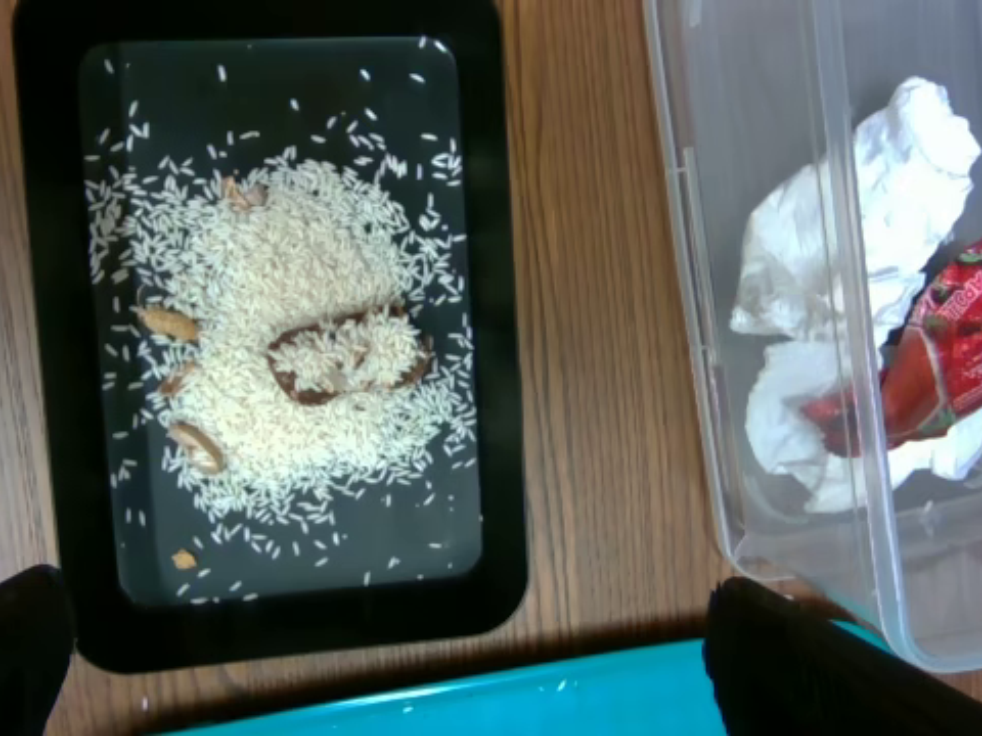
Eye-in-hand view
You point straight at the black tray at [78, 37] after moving 13.4cm to the left and 7.6cm up.
